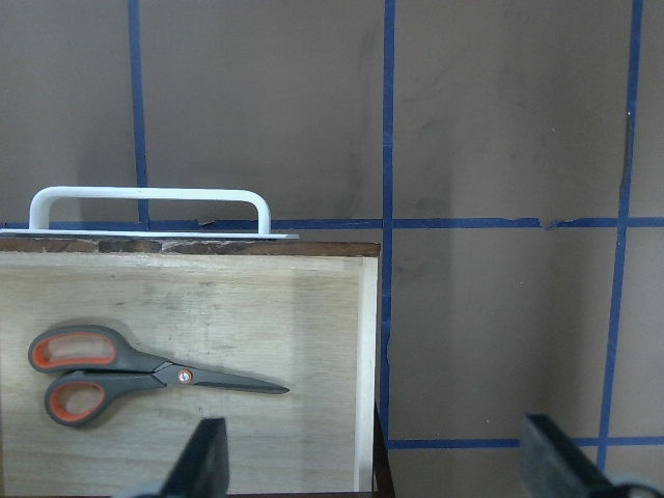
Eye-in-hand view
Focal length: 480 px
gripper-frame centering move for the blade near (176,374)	Left 13.4 centimeters; down 5.7 centimeters
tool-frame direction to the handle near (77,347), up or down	Down
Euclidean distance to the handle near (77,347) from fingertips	29.8 centimeters
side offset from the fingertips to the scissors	Left 18.7 centimeters
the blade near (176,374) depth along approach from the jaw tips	20.6 centimeters
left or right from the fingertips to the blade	Left
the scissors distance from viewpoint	36.5 centimeters
